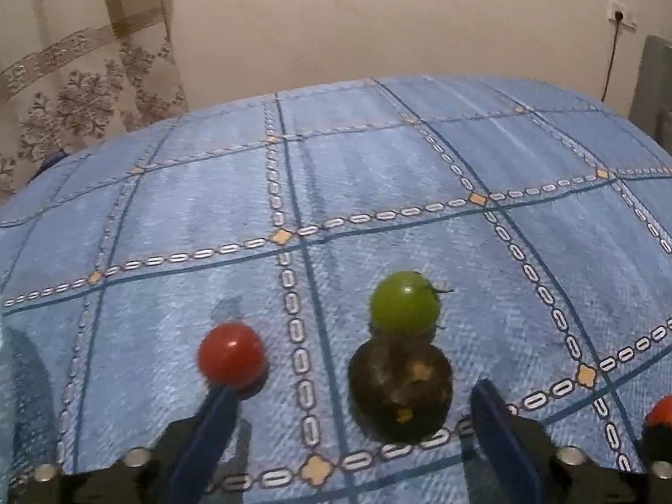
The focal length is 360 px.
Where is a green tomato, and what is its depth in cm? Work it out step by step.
Pixel: (405, 302)
Edge pixels: (370, 298), (440, 307)
Apparent size = sqrt((440 - 370)**2 + (307 - 298)**2) = 71 px
Real size ~ 2.9 cm
Depth = focal length * real size / apparent size = 360 * 2.9 / 71 = 14.7 cm
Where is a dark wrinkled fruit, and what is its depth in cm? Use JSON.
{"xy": [401, 390], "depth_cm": 11.6}
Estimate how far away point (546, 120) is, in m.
0.29
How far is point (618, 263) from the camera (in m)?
0.17
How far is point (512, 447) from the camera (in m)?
0.08
